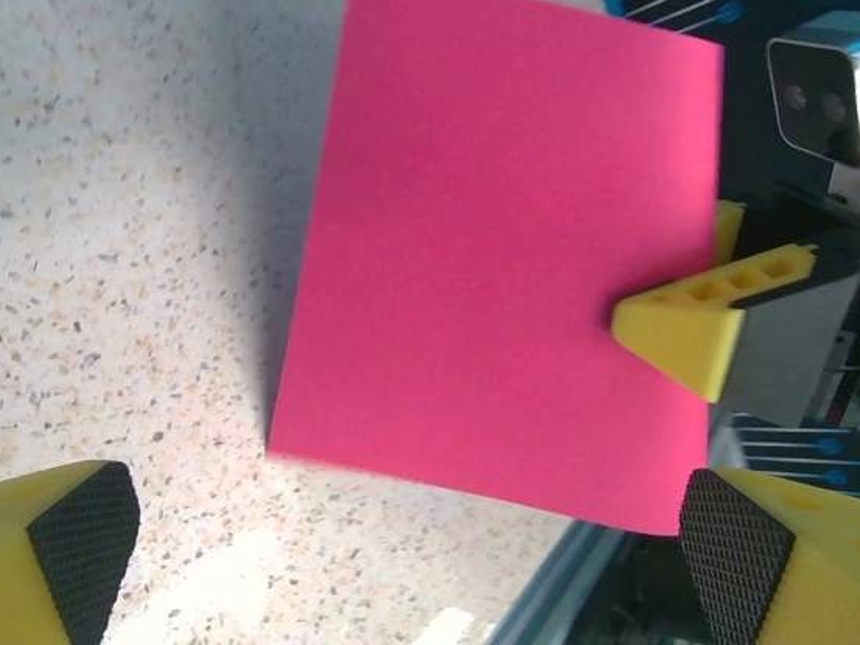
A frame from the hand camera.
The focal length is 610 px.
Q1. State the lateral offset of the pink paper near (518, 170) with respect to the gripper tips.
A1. Right: 0.036 meters

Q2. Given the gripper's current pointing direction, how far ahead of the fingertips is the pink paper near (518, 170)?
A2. 0.126 meters

